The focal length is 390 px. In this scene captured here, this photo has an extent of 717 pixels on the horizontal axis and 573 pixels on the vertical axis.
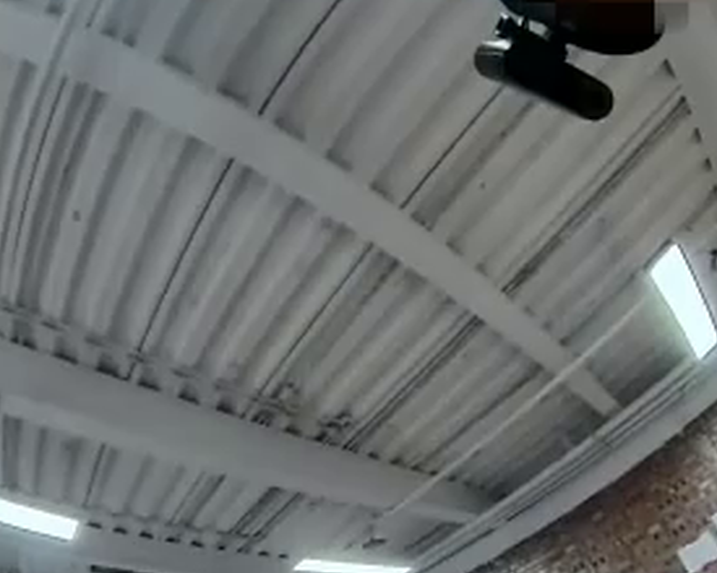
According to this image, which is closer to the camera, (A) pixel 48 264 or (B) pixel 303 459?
(A) pixel 48 264

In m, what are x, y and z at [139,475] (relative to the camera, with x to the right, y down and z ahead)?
(-1.662, 1.326, 2.457)

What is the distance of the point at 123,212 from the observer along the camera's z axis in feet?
5.502

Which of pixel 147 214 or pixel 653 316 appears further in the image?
pixel 653 316

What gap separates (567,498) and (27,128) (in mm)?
4409

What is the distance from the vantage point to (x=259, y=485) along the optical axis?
9.122 feet

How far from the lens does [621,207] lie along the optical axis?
220.6cm

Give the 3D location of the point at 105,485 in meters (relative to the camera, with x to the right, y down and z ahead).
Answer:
(-1.995, 1.433, 2.447)

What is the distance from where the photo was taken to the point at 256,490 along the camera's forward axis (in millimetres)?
2819

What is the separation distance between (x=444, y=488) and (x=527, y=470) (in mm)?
1074

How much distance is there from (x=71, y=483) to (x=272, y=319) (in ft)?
7.168

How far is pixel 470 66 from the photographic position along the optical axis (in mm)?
1695

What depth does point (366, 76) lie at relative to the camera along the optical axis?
1.649 meters

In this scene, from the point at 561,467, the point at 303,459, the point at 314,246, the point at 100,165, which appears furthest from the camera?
the point at 561,467

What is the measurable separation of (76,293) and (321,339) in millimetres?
1336

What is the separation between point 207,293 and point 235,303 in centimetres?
15.6

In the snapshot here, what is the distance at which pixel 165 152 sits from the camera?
1608mm

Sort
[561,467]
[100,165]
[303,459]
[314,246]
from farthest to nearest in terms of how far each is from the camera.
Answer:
[561,467] → [303,459] → [314,246] → [100,165]

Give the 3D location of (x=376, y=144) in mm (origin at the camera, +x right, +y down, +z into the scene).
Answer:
(81, -636, 1803)

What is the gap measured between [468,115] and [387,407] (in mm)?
1867

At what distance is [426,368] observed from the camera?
2.553 m

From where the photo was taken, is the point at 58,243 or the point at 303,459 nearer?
the point at 58,243

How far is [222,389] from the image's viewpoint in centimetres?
224.5
